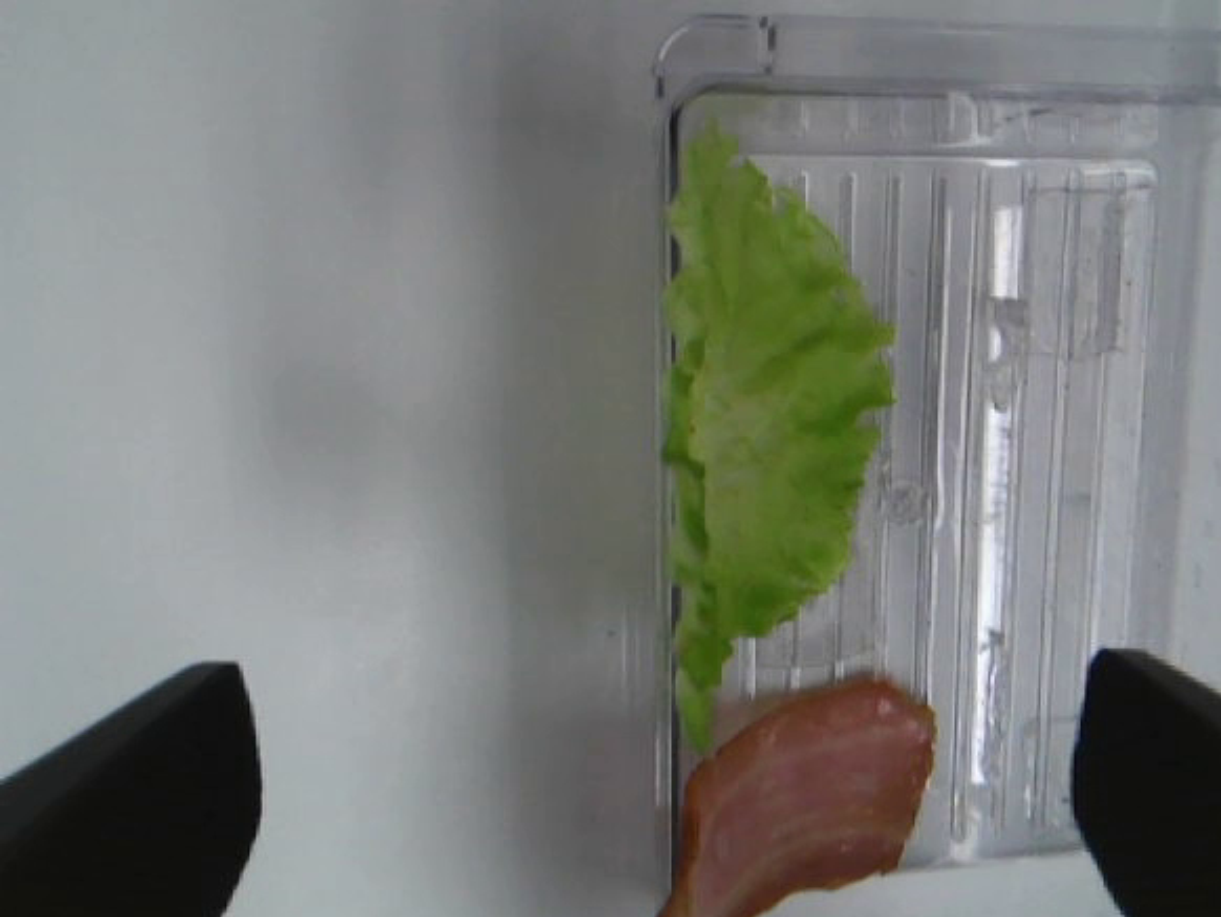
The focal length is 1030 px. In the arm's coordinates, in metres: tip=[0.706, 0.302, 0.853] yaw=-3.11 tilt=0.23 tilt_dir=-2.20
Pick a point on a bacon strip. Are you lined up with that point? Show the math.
Bacon strip: at (808, 798)
Spot straight below the gripper: (584, 504)
Gap right in the picture: about 0.054 m
Gap up in the picture: about -0.071 m
Picture right, in the arm's axes = (cos(yaw), sin(yaw)) = (cos(-3.11), sin(-3.11)) = (-1.000, -0.032)
Picture up, in the arm's axes = (-sin(yaw), cos(yaw)) = (0.032, -1.000)
Move = gap right * picture right + gap up * picture up = 0.054 * (-1.000, -0.032) + (-0.071) * (0.032, -1.000) = (-0.056, 0.069) m
Goal = tip + move = (0.706, 0.302) + (-0.056, 0.069) = (0.650, 0.371) m
Distance to move = sqrt((-0.056)^2 + 0.069^2) = 0.089 m
Lined up (within 0.02 m)? 0.089 >= 0.02, so no
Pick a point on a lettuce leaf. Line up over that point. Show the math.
Lettuce leaf: at (781, 376)
Spot straight below the gripper: (584, 504)
Gap right in the picture: about 0.043 m
Gap up in the picture: about 0.030 m
Picture right, in the arm's axes = (cos(yaw), sin(yaw)) = (cos(-3.11), sin(-3.11)) = (-1.000, -0.032)
Picture up, in the arm's axes = (-sin(yaw), cos(yaw)) = (0.032, -1.000)
Move = gap right * picture right + gap up * picture up = 0.043 * (-1.000, -0.032) + 0.030 * (0.032, -1.000) = (-0.042, -0.031) m
Goal = tip + move = (0.706, 0.302) + (-0.042, -0.031) = (0.664, 0.271) m
Distance to move = sqrt((-0.042)^2 + (-0.031)^2) = 0.052 m
Lined up before moving (within 0.02 m)? 0.052 >= 0.02, so no
